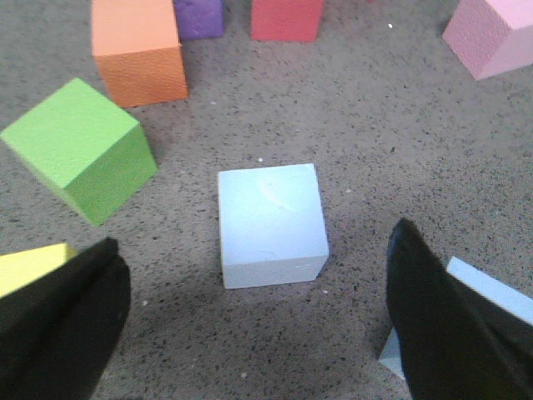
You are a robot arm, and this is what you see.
1. In the camera image, the block seen at [272, 229] is present on which side of the pink cube seen at [489, 32]: left or right? Answer in JSON.
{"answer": "left"}
2. Rotate the picture so its right edge becomes the top. Is the dented orange cube seen at [136, 42] now below or above the block seen at [272, 229]? Answer in JSON.
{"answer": "below"}
3. Which half of the photo could be discarded by mistake without losing the pink cube seen at [489, 32], right or left? Answer in JSON.
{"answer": "left"}
4. If y coordinates were measured upward from the bottom edge of the photo, which of the pink cube seen at [489, 32] or the block seen at [272, 229] would have the larger y? Answer in JSON.
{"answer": "the pink cube"}
5. If the gripper is at the image centre, which way, left or right, must it move in the image to reach the dented orange cube seen at [136, 42]? Answer in JSON.
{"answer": "left"}
